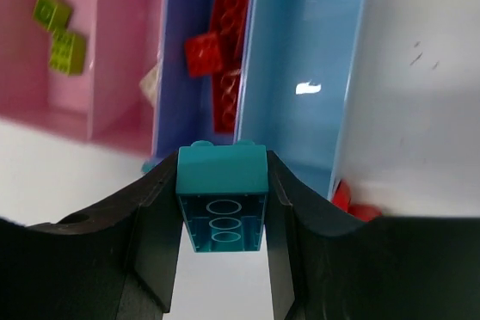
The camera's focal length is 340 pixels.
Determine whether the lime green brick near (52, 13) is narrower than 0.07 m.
yes
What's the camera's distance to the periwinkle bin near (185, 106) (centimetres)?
Close to 31 cm.
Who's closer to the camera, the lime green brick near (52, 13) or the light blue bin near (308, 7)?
The light blue bin is closer.
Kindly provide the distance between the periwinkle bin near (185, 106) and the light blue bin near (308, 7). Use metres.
They're about 0.14 m apart.
